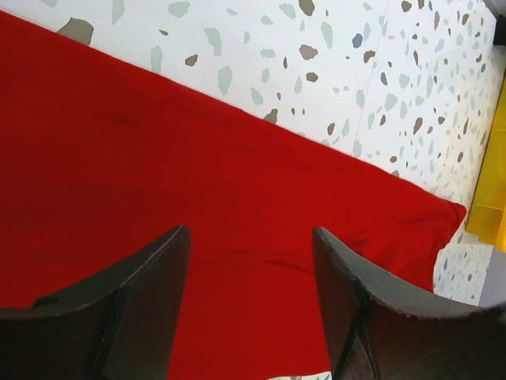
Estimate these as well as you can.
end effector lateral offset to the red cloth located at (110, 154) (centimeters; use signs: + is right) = -8.5
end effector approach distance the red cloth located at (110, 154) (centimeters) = 6.1
